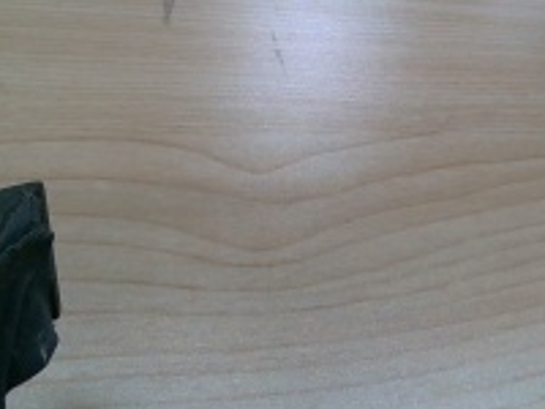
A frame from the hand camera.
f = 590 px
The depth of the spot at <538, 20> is 0.23 m.
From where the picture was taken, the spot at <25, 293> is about 0.08 m away.
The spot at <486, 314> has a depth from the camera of 0.14 m.
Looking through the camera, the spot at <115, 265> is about 0.13 m away.
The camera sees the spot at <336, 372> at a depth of 0.12 m.
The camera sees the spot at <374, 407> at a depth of 0.12 m.
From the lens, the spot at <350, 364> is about 0.13 m away.
